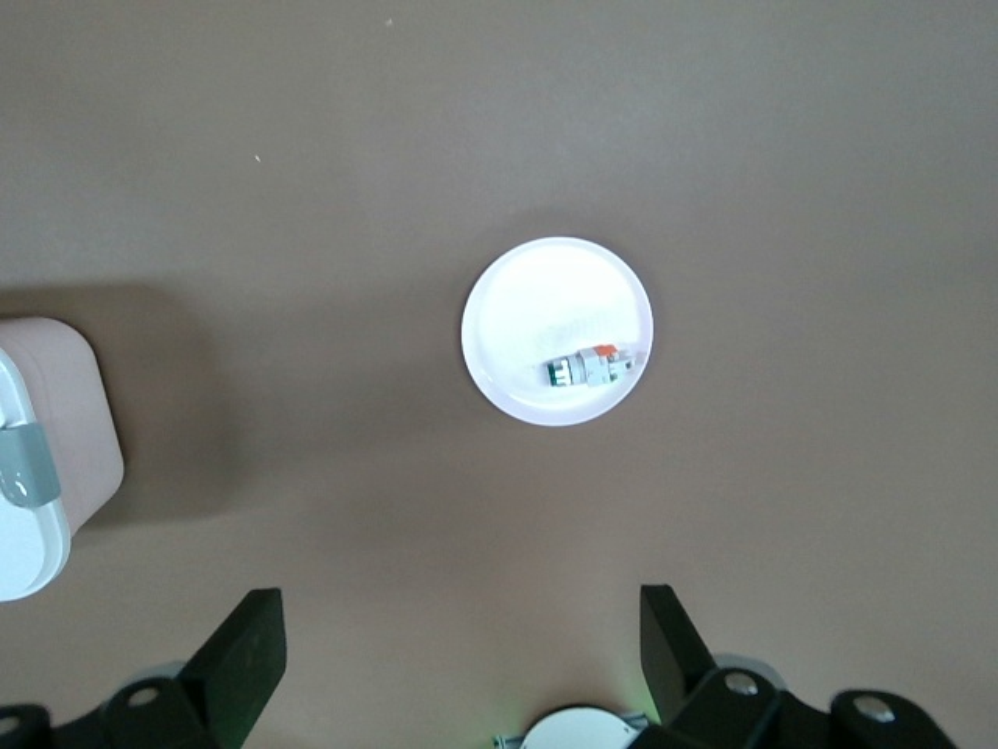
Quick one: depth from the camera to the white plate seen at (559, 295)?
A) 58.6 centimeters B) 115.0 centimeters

A) 58.6 centimeters

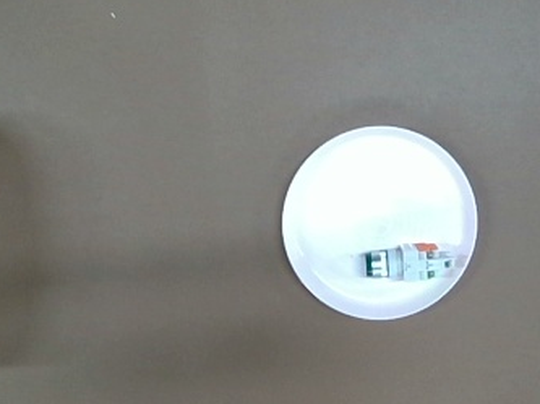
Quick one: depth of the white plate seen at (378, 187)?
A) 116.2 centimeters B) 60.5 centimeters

B) 60.5 centimeters

